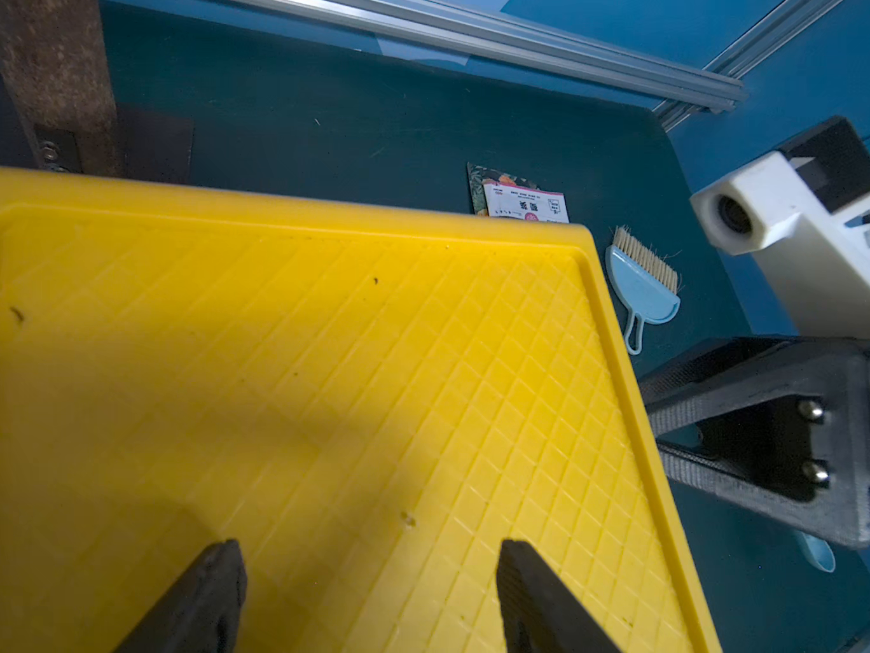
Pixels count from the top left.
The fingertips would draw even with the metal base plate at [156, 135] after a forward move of 30 centimeters.
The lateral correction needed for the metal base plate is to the left.
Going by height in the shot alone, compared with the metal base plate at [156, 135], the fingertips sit lower.
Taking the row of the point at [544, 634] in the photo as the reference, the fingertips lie above it.
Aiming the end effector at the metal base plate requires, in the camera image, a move up.
